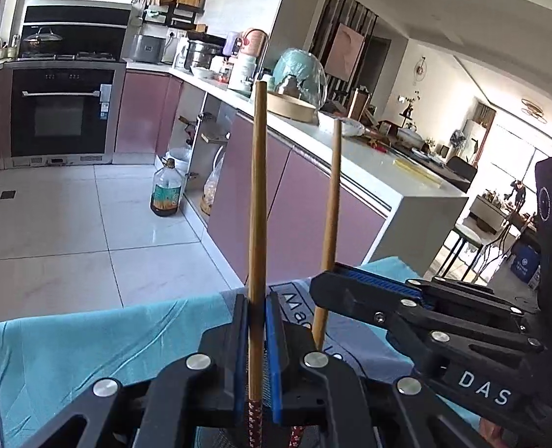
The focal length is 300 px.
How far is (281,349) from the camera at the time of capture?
0.092m

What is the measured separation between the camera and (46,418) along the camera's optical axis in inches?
6.12

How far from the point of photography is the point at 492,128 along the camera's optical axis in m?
4.693

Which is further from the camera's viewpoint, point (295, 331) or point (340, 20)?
point (340, 20)

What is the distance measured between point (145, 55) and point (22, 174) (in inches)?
47.62

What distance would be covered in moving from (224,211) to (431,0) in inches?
114.83

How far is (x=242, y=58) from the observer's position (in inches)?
58.14

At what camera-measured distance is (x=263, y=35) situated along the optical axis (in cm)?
139.7

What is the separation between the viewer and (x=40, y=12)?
1.274 m

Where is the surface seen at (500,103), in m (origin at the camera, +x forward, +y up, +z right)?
(4.430, 2.378, 4.554)

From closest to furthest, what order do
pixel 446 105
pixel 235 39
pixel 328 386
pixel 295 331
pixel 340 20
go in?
pixel 328 386 < pixel 295 331 < pixel 235 39 < pixel 340 20 < pixel 446 105

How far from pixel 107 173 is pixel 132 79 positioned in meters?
0.689

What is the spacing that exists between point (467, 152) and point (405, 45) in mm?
2778

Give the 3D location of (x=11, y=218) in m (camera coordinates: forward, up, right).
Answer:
(1.172, 0.030, -1.435)

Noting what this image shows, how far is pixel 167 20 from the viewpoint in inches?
77.31

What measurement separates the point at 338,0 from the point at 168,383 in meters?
3.718

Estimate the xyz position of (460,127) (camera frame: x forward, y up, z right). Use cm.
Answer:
(515.2, 196.2, 383.3)

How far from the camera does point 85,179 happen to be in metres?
1.735

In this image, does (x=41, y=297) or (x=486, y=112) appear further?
(x=486, y=112)

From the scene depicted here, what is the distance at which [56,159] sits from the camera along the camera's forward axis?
67.11 inches

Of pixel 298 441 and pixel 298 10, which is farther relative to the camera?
pixel 298 10

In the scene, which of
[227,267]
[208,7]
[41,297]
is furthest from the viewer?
[208,7]

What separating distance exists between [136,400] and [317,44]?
354.0 cm
